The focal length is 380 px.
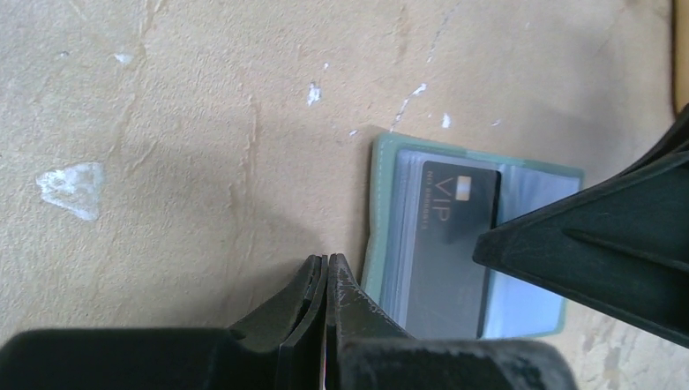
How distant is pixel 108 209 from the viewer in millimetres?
117

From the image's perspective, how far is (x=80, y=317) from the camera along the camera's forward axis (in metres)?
0.115

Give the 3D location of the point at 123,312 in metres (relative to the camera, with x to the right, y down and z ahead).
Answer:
(-0.071, 0.038, 0.121)

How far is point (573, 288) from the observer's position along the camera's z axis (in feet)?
0.470

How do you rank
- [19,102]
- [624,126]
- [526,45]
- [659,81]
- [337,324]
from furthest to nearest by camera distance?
[659,81]
[624,126]
[526,45]
[19,102]
[337,324]

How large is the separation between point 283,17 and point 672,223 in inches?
6.13

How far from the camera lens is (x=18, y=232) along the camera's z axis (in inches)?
4.19

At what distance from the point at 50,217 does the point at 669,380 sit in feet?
1.655

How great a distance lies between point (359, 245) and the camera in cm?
16.5

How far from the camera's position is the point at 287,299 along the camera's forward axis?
94 mm

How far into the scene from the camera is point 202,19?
0.411 feet

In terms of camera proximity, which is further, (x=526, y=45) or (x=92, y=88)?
(x=526, y=45)

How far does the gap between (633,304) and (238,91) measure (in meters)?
0.160

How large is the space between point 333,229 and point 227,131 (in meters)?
0.057

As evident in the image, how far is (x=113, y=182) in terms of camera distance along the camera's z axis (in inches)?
4.60

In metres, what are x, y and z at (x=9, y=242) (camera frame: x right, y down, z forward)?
(-0.094, 0.013, 0.105)

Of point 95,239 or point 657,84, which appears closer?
point 95,239

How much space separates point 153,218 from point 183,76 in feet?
0.155

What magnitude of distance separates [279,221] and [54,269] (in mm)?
70

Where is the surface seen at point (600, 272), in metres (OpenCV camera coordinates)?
(0.096, 0.029, 0.139)

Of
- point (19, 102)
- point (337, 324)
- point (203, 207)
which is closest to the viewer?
point (337, 324)

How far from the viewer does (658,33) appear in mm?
285

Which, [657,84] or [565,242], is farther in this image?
[657,84]
